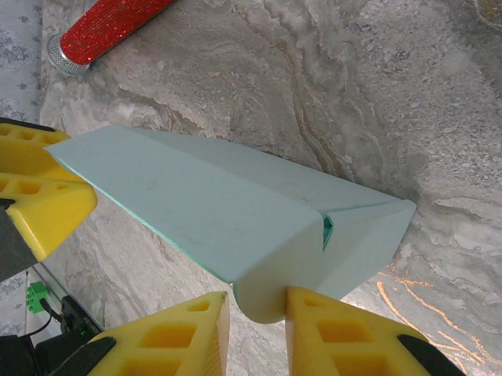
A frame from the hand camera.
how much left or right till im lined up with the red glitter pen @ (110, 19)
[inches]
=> 5.7 in to the left
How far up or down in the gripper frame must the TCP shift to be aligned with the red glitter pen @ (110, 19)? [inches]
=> 3.8 in up
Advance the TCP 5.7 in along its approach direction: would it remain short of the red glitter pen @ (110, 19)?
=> yes
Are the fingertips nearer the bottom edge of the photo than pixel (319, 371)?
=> no
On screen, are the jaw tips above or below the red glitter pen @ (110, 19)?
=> below
